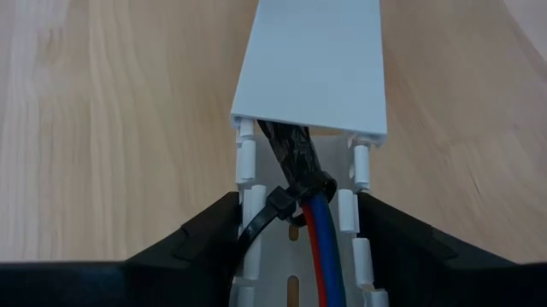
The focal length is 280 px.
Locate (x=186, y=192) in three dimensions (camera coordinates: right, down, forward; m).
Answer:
(-0.042, 0.017, 0.131)

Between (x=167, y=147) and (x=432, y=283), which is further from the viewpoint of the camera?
(x=167, y=147)

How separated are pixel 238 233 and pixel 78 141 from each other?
0.339ft

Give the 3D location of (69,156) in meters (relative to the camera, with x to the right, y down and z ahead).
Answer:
(-0.102, 0.000, 0.136)

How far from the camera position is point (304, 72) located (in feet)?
0.307

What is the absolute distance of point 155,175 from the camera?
0.133 m

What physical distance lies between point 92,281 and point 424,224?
0.251 feet

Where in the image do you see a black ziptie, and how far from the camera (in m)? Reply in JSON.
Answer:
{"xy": [275, 207], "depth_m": 0.089}

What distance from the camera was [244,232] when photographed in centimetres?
8.7

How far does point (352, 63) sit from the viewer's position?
96 millimetres

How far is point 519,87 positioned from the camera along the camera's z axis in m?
0.154

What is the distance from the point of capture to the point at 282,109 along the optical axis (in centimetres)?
8.8

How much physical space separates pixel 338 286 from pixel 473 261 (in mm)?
38

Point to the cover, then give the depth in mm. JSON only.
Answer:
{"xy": [308, 59], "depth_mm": 96}

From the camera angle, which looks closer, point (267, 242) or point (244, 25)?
point (267, 242)

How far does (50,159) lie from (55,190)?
1.7 cm

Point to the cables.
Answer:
[323, 247]

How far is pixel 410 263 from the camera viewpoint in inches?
2.72

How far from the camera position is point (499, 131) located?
14.4 centimetres

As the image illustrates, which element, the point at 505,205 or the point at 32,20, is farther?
the point at 32,20
